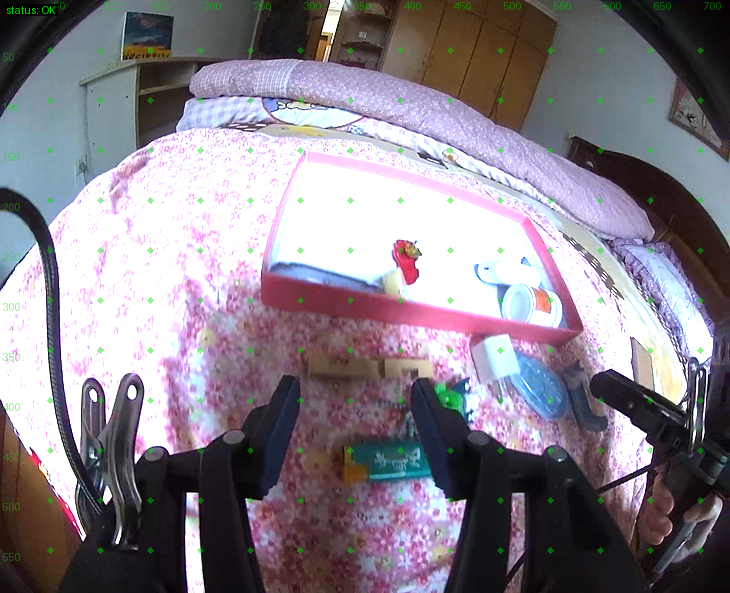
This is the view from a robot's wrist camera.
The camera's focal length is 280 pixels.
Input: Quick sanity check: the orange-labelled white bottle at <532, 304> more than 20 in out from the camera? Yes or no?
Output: no
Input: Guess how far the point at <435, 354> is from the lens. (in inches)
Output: 7
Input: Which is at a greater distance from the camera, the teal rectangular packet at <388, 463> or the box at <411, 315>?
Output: box
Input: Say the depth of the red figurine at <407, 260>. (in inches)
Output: 8
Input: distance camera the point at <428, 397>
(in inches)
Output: 4
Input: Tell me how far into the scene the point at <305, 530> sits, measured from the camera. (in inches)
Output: 4
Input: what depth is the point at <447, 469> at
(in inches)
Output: 3
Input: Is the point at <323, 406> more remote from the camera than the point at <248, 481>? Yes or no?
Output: yes
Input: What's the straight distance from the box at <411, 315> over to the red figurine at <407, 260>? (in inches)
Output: 2
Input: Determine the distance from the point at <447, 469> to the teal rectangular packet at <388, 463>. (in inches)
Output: 3
